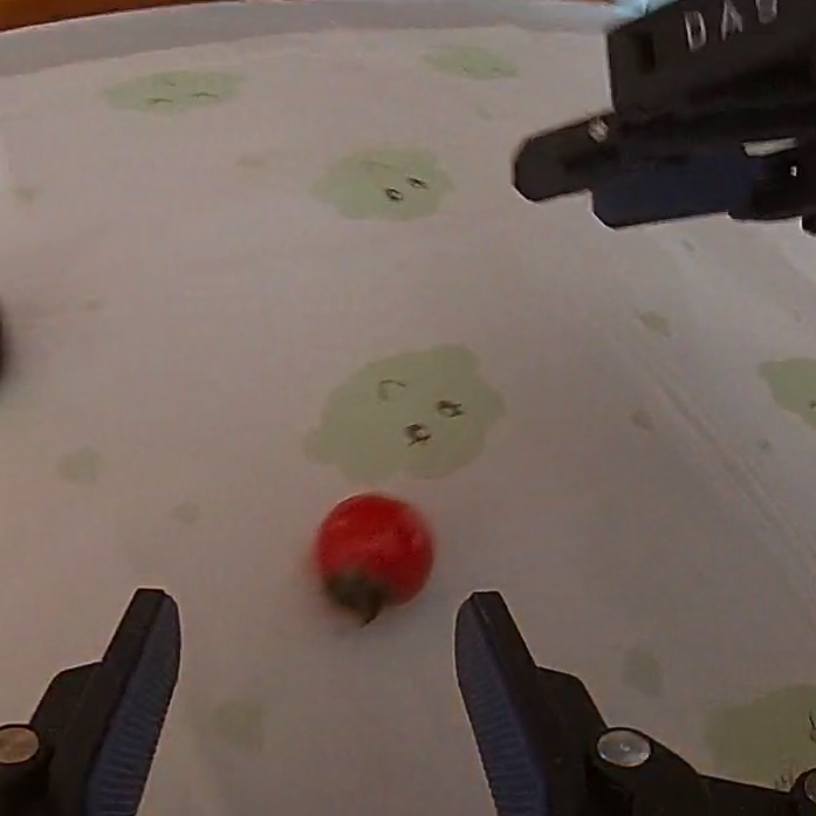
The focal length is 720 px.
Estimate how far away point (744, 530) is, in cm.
20.0
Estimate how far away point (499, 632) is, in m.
0.10
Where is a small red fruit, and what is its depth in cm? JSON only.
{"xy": [369, 543], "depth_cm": 15.9}
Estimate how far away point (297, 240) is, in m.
0.26
